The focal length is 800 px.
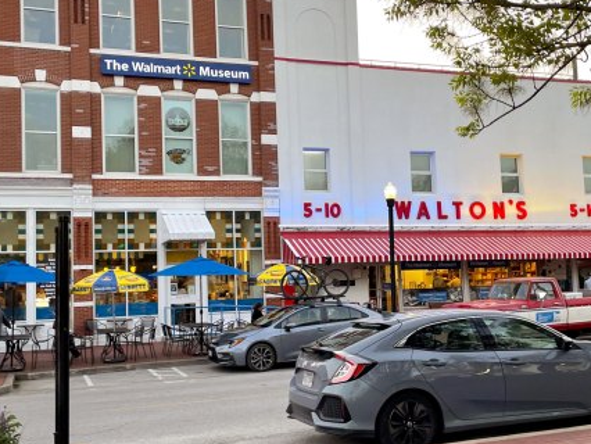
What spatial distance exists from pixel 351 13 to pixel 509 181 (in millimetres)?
8597

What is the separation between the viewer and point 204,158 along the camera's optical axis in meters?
25.1

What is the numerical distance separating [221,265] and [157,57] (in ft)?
25.2

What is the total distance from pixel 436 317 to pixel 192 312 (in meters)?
16.1

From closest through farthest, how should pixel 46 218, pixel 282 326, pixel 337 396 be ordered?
pixel 337 396 → pixel 282 326 → pixel 46 218

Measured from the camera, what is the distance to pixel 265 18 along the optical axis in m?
25.9

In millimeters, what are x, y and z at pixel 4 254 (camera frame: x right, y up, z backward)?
(-8318, -942, -22506)

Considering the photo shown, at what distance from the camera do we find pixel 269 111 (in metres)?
25.8

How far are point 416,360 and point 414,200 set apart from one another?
1925cm

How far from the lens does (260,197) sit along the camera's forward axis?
25582mm

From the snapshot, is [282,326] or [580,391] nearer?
[580,391]

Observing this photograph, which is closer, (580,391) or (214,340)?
(580,391)

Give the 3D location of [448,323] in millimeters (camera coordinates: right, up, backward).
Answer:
(1741, -1157, -9313)

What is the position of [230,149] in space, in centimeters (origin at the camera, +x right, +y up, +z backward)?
(-208, 234, -2555)

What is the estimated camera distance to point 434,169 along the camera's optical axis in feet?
93.0

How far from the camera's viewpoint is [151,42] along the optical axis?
24514mm

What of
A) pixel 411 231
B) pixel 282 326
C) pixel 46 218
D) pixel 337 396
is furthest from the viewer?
pixel 411 231

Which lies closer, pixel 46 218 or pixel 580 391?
pixel 580 391

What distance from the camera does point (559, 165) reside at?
100ft

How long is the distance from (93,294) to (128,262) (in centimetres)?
142

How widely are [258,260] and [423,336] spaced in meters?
16.6

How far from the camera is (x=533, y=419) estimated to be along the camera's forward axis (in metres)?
9.34

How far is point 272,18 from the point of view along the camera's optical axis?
85.7ft
